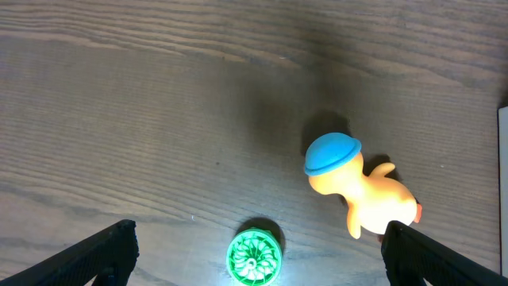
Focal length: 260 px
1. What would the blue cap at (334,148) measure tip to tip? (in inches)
Best guess, 1.9 inches.
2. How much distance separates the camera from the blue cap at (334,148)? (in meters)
Roughly 0.214 meters from the viewpoint.
